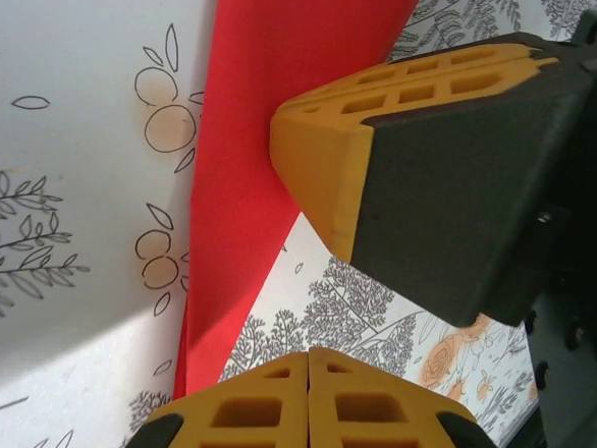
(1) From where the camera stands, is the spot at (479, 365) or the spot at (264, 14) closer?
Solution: spot at (264, 14)
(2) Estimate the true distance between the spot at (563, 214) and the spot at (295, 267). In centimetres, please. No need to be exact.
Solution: 8
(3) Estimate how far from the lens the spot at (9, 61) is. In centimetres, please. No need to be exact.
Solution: 8
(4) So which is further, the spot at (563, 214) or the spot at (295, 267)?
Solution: spot at (295, 267)
